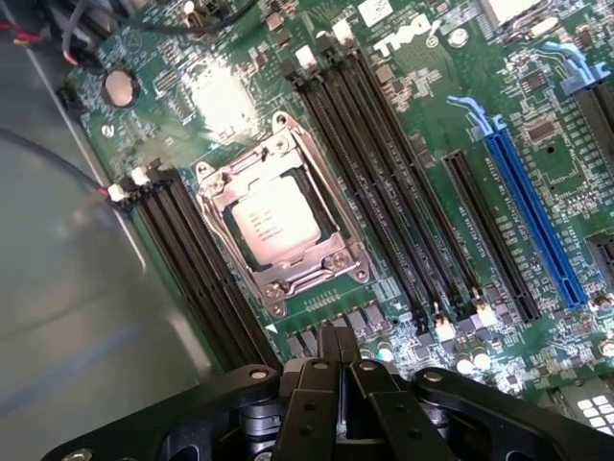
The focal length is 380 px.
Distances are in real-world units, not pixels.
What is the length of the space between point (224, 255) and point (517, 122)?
6.73 inches

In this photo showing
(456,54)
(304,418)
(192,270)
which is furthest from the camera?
(192,270)

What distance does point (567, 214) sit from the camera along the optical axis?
0.574ft

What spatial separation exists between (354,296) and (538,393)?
10.7 cm

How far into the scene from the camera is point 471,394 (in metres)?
0.094

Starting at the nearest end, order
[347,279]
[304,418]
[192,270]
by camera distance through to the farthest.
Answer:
[304,418] → [347,279] → [192,270]

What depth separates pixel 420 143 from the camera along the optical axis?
18.5 centimetres

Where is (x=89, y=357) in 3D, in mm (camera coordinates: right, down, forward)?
(-108, 61, 186)

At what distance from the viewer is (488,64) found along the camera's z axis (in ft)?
0.562

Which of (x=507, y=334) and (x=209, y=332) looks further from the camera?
(x=209, y=332)

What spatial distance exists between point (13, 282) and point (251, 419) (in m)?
0.138

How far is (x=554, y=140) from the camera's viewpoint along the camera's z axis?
0.171 meters

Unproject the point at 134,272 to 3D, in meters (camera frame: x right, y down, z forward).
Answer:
(-0.106, 0.023, 0.231)

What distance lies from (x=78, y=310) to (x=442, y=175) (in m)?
0.195

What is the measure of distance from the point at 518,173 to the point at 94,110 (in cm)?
24.3

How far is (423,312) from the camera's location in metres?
0.198

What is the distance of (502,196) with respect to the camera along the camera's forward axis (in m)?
0.181

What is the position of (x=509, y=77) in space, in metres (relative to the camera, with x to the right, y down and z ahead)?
(0.093, -0.072, 0.170)

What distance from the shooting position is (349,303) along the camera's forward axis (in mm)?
213

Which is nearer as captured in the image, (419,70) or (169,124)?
(419,70)

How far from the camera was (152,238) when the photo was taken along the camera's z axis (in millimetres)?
237

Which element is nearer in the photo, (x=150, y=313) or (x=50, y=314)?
(x=50, y=314)

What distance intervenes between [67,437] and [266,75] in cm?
19.6
